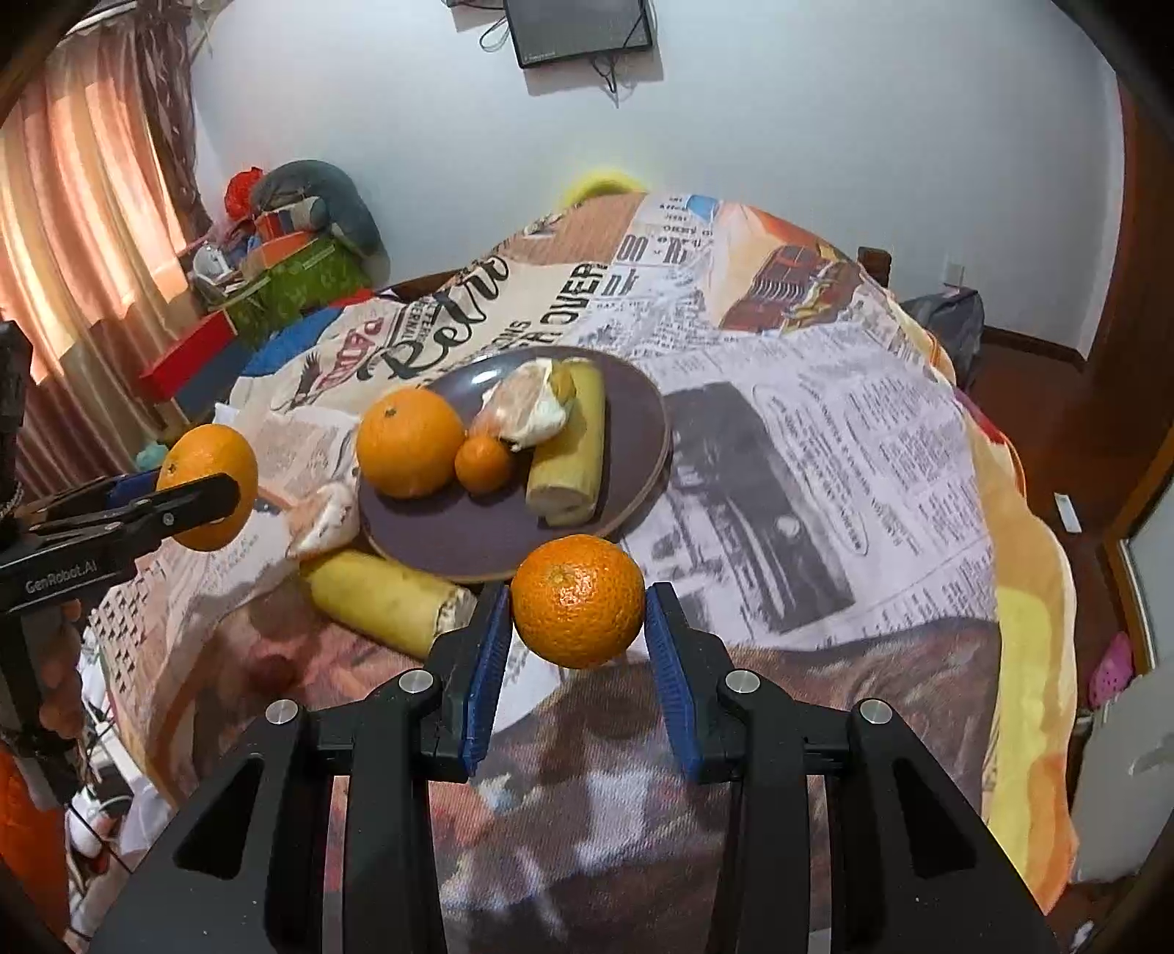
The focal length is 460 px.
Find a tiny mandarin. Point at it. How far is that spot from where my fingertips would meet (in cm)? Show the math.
Where the fingertips would meet: at (577, 612), depth: about 12.9 cm
Tiny mandarin: at (577, 594), depth: about 10.5 cm
Ahead = object depth - fingertip depth = 10.5 - 12.9 = -2.4 cm
Right of the fingertips: about 0.0 cm
Down from the fingertips: about -1.1 cm
Straight-line distance = sqrt(ahead^2 + right^2 + down^2) = sqrt((-2.4)^2 + 0.0^2 + (-1.1)^2) = 2.6 cm
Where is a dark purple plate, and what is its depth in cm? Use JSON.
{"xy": [462, 538], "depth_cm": 23.8}
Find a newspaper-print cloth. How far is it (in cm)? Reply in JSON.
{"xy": [837, 521], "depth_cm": 20.6}
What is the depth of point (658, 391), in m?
0.27
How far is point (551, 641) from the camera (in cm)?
10.5
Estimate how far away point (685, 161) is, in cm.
110.1
